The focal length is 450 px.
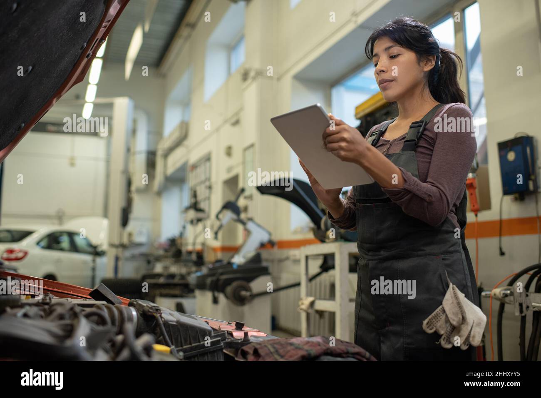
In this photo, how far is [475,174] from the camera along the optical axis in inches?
119

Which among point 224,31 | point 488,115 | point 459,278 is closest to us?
point 459,278

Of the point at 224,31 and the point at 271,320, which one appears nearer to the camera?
the point at 271,320

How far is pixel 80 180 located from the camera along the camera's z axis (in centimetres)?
1323

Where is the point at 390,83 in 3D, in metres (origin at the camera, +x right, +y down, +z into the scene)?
(0.32, -0.31, 1.19)

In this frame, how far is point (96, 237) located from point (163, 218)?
3292mm

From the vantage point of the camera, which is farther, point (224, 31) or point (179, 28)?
point (179, 28)

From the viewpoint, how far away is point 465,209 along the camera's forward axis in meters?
1.14

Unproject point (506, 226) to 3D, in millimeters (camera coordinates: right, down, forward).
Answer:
(1570, 184, 2980)

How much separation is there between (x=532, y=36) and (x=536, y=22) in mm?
87

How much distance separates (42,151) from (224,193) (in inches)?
301

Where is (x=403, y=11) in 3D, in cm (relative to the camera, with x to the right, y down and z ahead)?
(127, -179, 428)

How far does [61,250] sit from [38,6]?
8.02 metres

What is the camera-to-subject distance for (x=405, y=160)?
3.65 feet

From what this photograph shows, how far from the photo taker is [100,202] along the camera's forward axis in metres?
13.3

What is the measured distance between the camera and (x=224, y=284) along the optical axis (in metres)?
4.30

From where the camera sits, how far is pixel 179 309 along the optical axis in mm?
4285

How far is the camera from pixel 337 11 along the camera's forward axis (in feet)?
16.5

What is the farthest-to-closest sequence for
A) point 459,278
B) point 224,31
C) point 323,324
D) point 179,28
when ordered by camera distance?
point 179,28 → point 224,31 → point 323,324 → point 459,278

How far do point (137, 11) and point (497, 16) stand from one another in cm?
822

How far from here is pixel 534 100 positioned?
9.31 ft

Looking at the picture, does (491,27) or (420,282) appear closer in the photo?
(420,282)

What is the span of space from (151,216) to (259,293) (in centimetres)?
1000
